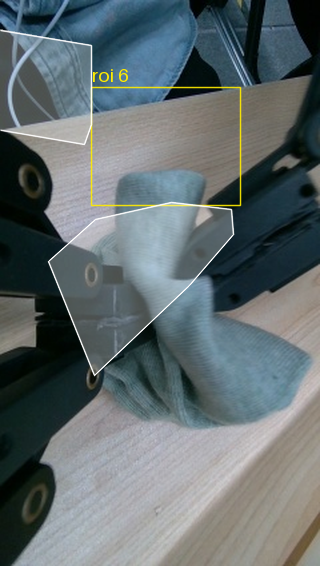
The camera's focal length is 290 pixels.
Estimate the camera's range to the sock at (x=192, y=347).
2.6 inches

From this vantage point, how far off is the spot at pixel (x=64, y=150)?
4.8 inches

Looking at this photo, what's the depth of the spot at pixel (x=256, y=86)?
7.2 inches

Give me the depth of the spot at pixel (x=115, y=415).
4.3 inches

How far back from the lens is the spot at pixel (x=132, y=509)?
4.2 inches

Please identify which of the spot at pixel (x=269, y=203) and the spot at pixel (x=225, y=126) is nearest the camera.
the spot at pixel (x=269, y=203)

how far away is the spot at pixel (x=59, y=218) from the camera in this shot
4.6 inches

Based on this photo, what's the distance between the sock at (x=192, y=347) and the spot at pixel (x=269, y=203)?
1.4 inches

